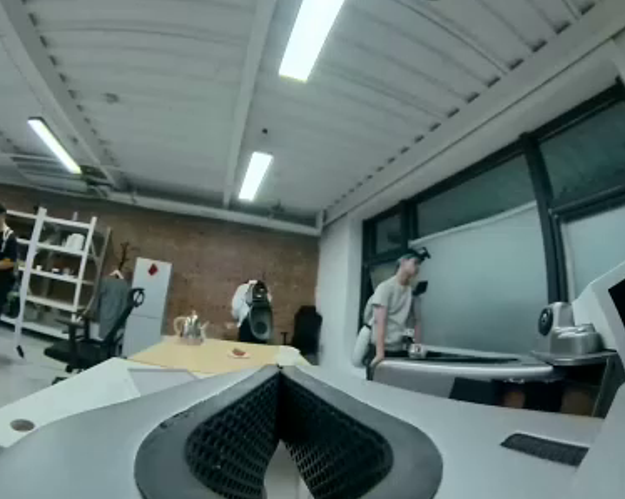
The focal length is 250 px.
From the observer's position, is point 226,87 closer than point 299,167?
Yes

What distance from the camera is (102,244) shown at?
3.335m

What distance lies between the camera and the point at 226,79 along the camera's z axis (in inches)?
70.20

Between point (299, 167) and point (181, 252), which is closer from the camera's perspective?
point (299, 167)

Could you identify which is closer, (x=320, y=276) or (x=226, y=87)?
(x=226, y=87)

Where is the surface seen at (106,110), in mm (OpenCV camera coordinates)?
(-2180, -1523, 1960)

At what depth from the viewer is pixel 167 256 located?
379.8 centimetres

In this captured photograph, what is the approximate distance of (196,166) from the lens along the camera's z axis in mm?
3194

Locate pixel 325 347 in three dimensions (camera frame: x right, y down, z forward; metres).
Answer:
(0.229, 1.617, 4.029)

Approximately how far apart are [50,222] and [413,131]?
510.5cm

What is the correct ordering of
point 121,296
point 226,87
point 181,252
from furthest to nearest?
point 181,252 → point 121,296 → point 226,87

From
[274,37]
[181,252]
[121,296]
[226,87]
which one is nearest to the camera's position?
[274,37]

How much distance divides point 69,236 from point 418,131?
5164mm

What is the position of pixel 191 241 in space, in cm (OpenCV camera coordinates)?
(-206.8, -14.0, 400.2)

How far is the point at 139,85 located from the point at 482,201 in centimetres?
351.4

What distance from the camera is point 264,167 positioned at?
2583mm

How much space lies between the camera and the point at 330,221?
14.401 feet

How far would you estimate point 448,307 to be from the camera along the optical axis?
2.544 metres

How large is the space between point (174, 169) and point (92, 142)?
1208mm

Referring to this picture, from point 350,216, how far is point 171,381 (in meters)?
3.503

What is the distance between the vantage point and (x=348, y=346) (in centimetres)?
361.7

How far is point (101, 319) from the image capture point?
8.881 feet

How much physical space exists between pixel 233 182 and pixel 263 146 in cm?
80.0
